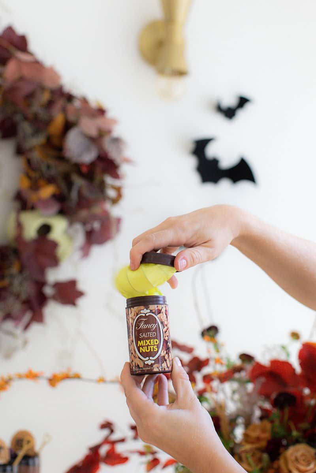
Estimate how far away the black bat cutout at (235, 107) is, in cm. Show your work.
Edge pixels: (222, 116), (243, 96)
Real size ≈ 10.2 cm
Apparent size = sqrt((243 - 222)^2 + (116 - 96)^2) = 29 px
Focal length ≈ 440 px
Distance from the camera = focal length * real size / apparent size = 440 * 10.2 / 29 = 154.8 cm
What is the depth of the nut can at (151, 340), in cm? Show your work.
Edge pixels: (146, 296), (151, 374)
Real size ≈ 12.7 cm
Apparent size = sqrt((151 - 146)^2 + (374 - 296)^2) = 78 px
Distance from the camera = focal length * real size / apparent size = 440 * 12.7 / 78 = 71.6 cm
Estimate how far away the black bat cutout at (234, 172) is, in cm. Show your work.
Edge pixels: (196, 169), (252, 169)
Real size ≈ 19.5 cm
Apparent size = 252 - 196 = 56 px
Distance from the camera = focal length * real size / apparent size = 440 * 19.5 / 56 = 153.2 cm
